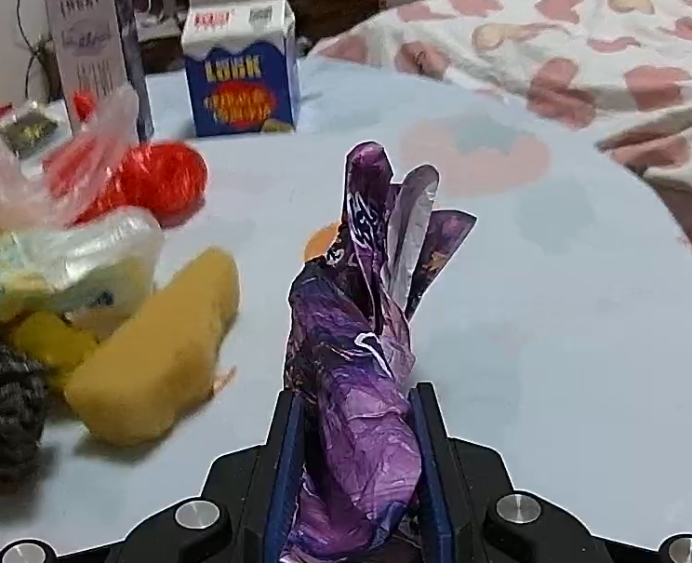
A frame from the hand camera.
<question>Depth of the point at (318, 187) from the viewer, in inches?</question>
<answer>12.7 inches from the camera.</answer>
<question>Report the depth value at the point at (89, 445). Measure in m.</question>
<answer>Maybe 0.185 metres.</answer>
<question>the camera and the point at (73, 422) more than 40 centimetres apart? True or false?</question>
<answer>False.</answer>
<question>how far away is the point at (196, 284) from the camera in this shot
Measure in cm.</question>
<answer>Approximately 21.4 centimetres.</answer>
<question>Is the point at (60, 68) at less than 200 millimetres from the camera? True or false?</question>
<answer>False.</answer>
